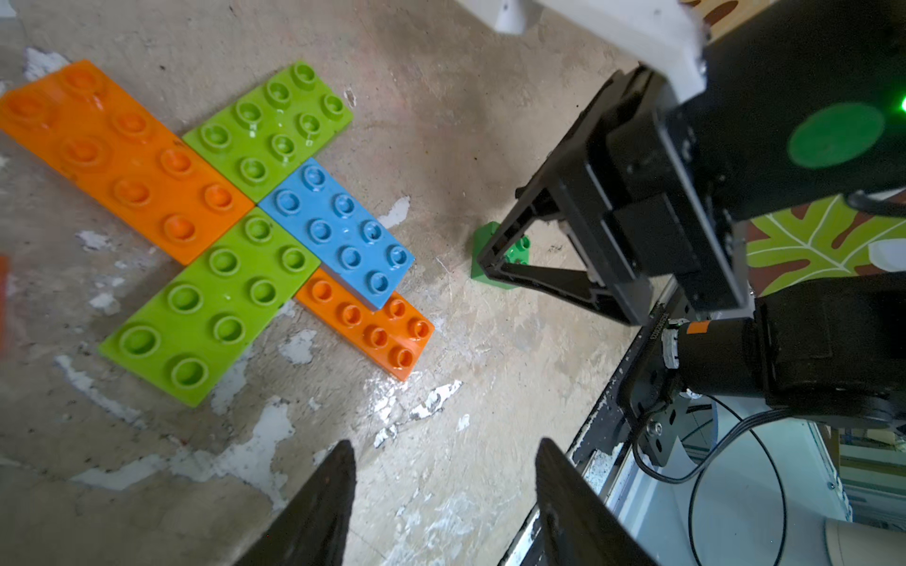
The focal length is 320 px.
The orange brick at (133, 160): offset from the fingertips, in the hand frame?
107 mm to the left, 73 mm up, 51 mm forward
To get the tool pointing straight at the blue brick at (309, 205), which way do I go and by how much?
60 mm to the left, 52 mm up
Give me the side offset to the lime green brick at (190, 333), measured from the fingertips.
87 mm to the left
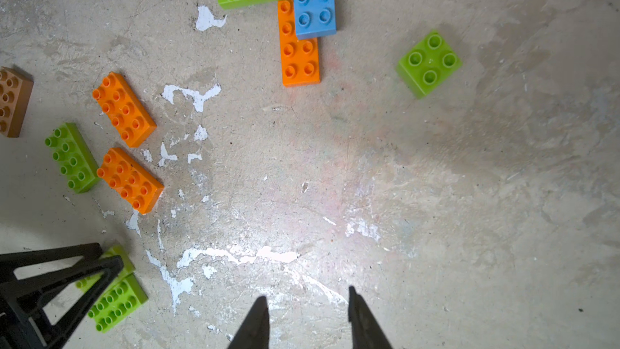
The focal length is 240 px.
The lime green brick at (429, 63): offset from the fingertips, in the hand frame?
87 mm to the right, 75 mm up, 127 mm forward
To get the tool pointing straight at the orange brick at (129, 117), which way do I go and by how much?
174 mm to the left, 27 mm up
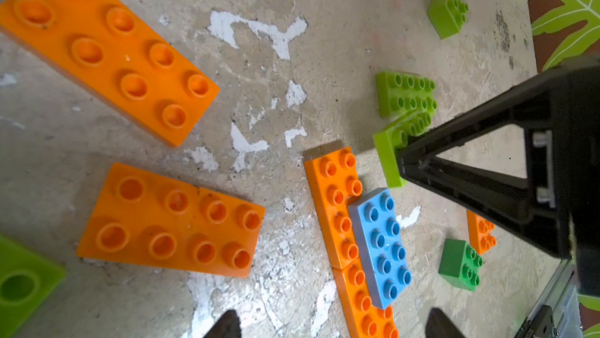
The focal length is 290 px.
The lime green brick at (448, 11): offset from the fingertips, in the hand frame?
105 mm to the right, 83 mm up, 237 mm forward
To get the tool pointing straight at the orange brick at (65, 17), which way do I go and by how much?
92 mm to the left, 84 mm up
